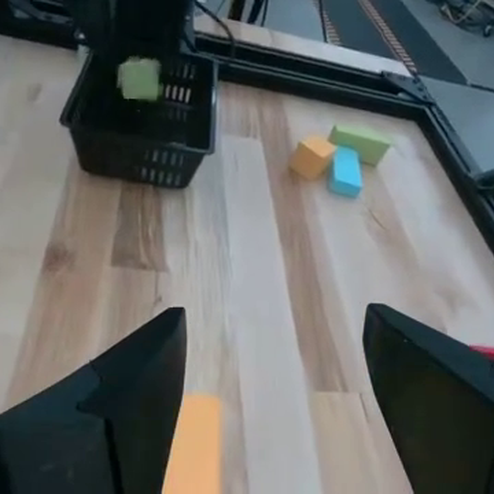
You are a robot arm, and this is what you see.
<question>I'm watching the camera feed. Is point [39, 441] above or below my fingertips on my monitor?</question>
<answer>Below.</answer>
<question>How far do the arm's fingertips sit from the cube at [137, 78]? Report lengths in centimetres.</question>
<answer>35 centimetres.</answer>
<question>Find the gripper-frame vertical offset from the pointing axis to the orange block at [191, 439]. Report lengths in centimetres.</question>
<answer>11 centimetres down.</answer>
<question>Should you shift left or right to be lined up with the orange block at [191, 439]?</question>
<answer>Left.</answer>
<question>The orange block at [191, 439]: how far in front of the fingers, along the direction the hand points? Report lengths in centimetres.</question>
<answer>8 centimetres.</answer>
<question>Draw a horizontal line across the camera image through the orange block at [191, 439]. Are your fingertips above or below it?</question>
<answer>Above.</answer>
